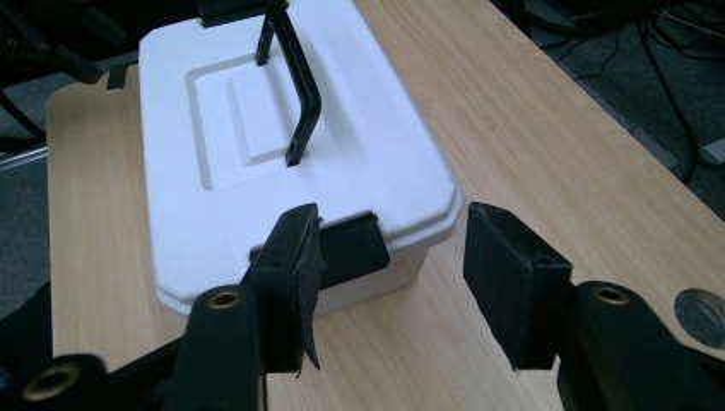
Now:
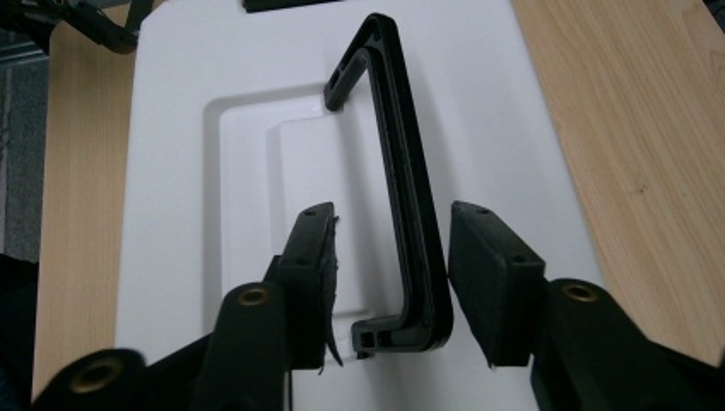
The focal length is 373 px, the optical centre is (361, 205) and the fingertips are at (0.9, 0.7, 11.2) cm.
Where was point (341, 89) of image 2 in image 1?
[263, 50]
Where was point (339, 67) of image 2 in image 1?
[260, 37]
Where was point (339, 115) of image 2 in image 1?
[266, 66]
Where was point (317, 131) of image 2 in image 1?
[254, 75]
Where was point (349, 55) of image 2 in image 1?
[264, 28]
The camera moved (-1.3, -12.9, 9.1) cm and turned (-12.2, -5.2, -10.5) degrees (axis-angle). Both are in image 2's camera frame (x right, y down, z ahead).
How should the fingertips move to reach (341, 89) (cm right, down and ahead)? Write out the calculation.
Same point in image 1: (263, 50)
Lens distortion: small
With the camera's turn undone = (263, 50) rotated by (12.2, 5.2, 10.5) degrees = (329, -64)
Parallax in y = -64 − 89 = -153 px
Pixels from centre = -64 − 205 = -269 px
Depth = (focal length × move down − pixels from centre × move ahead) ÷ parallax = (373 × (-12.9) − (-269) × 9.1) ÷ (-153) = (-4811.7 − (-2447.9)) ÷ (-153) = -2363.8 ÷ (-153) = 15.4 cm
Right of the camera = (x − centre x) × depth ÷ focal length = (341 − 361) × 15.4 ÷ 373 = -0.8 cm
Down from the camera = (y − centre y) × depth ÷ focal length = (89 − 205) × 15.4 ÷ 373 = -4.8 cm
Offset = (right, down, depth) − fingertips = (-0.8, -4.8, 15.4) − (0.9, 0.7, 11.2) = (-1.7, -5.5, 4.2) cm
Between the fingers? no
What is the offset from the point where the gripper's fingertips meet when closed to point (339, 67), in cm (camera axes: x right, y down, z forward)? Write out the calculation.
Same point in image 1: (260, 37)
Lens distortion: small
With the camera's turn undone = (260, 37) rotated by (12.2, 5.2, 10.5) degrees = (328, -81)
Parallax in y = -81 − 67 = -148 px
Pixels from centre = -81 − 205 = -286 px
Depth = (focal length × move down − pixels from centre × move ahead) ÷ parallax = (373 × (-12.9) − (-286) × 9.1) ÷ (-148) = (-4811.7 − (-2602.6)) ÷ (-148) = -2209.1 ÷ (-148) = 14.9 cm
Right of the camera = (x − centre x) × depth ÷ focal length = (339 − 361) × 14.9 ÷ 373 = -0.9 cm
Down from the camera = (y − centre y) × depth ÷ focal length = (67 − 205) × 14.9 ÷ 373 = -5.5 cm
Offset = (right, down, depth) − fingertips = (-0.9, -5.5, 14.9) − (0.9, 0.7, 11.2) = (-1.8, -6.2, 3.7) cm
Between the fingers? no
